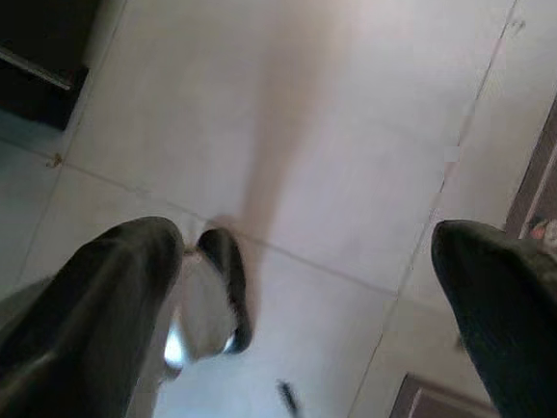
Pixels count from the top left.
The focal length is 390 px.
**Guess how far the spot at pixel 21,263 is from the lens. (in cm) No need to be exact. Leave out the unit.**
66

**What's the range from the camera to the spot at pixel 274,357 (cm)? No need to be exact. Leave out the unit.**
63

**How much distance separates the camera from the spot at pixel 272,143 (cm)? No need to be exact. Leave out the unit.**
62

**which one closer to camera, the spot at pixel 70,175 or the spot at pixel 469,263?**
spot at pixel 469,263

